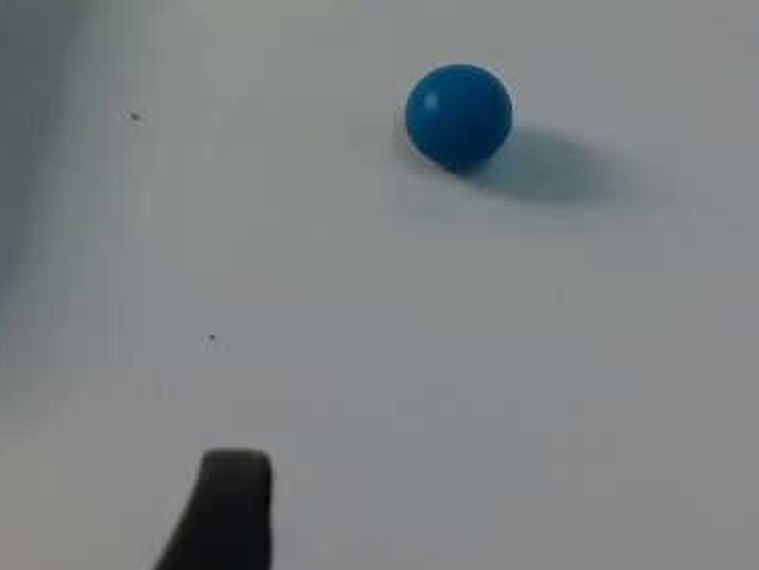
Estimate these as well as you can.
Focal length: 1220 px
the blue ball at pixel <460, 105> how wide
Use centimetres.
I'd estimate 4.2 centimetres.

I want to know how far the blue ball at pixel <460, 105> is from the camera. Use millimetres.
490 millimetres.

